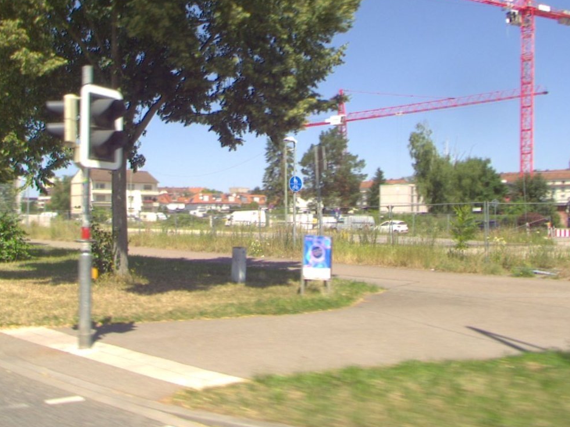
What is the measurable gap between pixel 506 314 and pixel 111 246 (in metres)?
8.81

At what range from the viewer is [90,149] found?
733cm

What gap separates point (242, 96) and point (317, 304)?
18.3 ft

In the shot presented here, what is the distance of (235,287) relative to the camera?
1336 cm

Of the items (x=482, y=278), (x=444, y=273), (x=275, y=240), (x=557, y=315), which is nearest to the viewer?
(x=557, y=315)

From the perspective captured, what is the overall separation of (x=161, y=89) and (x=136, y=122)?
1.08 m

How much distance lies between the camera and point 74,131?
7.26m

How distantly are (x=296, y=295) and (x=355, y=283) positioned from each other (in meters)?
2.38

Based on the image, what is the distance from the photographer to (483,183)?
72.2m

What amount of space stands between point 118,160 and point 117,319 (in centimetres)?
560

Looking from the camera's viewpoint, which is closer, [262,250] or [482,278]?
[482,278]

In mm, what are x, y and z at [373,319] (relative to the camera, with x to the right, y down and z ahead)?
(1395, 1646, 9422)

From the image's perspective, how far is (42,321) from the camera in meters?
8.79

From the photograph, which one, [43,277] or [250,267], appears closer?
[43,277]

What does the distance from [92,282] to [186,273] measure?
3.01m

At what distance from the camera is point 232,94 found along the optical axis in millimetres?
13447

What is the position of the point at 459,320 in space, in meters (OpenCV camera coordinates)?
(2.77, 1.66, 9.55)

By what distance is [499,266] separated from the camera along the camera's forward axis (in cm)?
1767

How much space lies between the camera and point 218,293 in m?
12.2

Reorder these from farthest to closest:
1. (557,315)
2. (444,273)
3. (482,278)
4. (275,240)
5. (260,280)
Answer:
(275,240) > (444,273) > (482,278) > (260,280) > (557,315)

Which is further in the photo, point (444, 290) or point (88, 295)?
point (444, 290)

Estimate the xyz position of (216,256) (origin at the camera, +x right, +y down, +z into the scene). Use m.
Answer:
(-2.83, 1.68, 23.01)

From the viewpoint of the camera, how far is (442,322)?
9.38m
